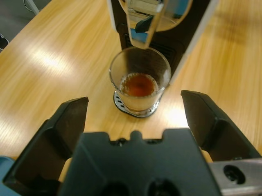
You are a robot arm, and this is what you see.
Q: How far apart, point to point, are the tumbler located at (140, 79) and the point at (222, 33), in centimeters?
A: It's about 28.2 centimeters.
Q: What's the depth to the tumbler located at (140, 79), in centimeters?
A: Around 19.1 centimeters.
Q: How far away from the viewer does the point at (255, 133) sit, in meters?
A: About 0.224 meters.
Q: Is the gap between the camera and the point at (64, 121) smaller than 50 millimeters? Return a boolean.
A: False
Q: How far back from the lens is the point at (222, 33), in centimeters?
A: Estimated at 30.3 centimeters.
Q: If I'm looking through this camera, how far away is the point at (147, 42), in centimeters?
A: Looks like 11.1 centimeters.
